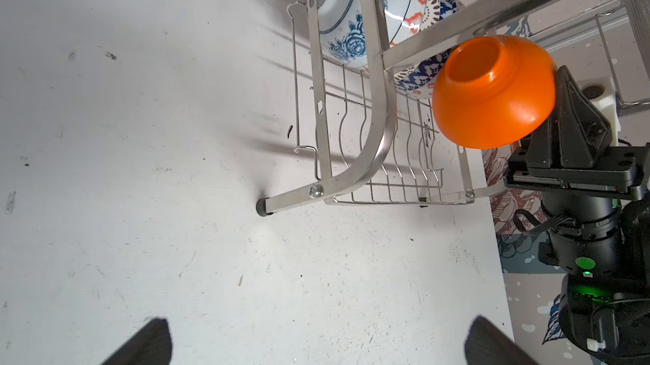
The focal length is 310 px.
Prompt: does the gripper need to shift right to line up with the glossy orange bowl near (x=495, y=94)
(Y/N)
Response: Y

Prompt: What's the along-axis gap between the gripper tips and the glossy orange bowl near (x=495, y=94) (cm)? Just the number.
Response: 19.0

